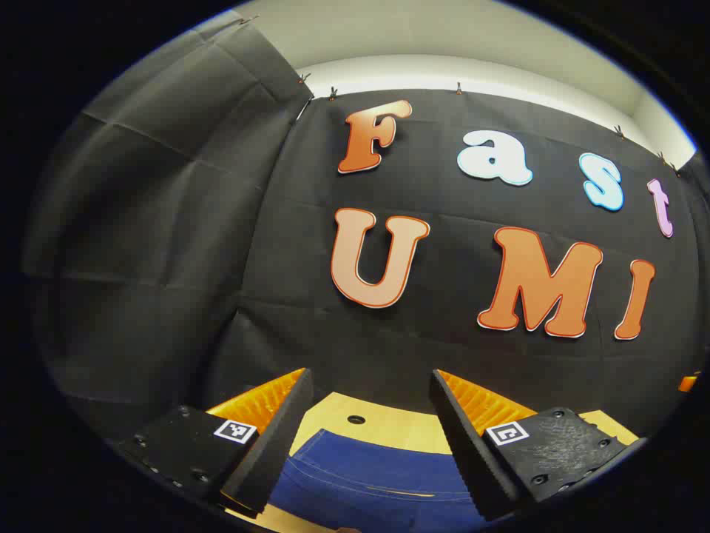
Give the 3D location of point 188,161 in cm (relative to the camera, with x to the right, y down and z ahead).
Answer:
(-51.1, -36.2, 51.8)

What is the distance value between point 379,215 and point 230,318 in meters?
0.67

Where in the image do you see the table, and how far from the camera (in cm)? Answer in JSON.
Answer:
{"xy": [381, 418], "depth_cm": 59.3}

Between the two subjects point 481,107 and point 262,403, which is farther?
point 481,107

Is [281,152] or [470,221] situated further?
[281,152]

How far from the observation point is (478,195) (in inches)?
19.99

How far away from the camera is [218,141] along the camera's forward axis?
0.57m

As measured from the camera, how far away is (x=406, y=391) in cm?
63.7

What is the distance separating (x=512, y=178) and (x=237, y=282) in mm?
948

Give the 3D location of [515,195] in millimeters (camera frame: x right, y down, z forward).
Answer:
(396, -205, 470)

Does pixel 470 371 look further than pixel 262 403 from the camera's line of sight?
Yes

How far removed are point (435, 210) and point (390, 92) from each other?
54.2 centimetres

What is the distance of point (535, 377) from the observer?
46.4 cm

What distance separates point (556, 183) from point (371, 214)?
1.751 ft

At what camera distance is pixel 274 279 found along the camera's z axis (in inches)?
30.32

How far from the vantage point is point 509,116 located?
0.45 meters

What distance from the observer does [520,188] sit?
18.21 inches

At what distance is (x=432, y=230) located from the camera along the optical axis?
22.32 inches

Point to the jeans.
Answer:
[373, 474]
